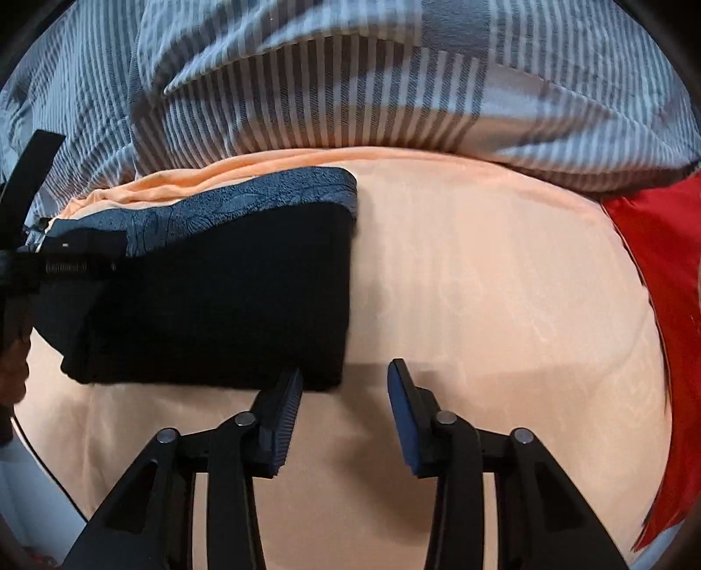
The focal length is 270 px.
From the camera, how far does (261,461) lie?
64 millimetres

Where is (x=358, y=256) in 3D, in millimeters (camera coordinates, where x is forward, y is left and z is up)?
(204, -10, 32)

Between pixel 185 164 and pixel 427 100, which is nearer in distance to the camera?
pixel 427 100

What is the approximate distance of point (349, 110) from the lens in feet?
0.663

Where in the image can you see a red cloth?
(657, 263)

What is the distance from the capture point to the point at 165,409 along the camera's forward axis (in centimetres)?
16.1

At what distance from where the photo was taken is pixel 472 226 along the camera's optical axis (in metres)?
0.207

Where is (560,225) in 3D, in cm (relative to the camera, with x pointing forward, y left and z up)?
(20.1, -21.6, 7.4)

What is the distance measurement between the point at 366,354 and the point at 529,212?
205mm

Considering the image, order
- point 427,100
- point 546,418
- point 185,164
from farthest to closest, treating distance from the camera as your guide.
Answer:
point 185,164
point 427,100
point 546,418

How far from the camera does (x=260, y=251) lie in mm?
176

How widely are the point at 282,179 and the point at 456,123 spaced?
162 millimetres

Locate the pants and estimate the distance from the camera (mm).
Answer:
[228,298], 164 mm

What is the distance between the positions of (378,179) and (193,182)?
0.755 ft

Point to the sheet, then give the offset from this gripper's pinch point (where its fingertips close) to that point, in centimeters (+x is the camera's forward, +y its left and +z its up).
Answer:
(482, 285), offset (5.8, -10.3, 4.6)

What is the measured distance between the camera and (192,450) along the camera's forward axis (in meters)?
0.063

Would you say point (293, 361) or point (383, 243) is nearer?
point (293, 361)

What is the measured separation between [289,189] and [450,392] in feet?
0.628

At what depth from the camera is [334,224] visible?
186mm

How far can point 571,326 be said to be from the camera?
165 mm
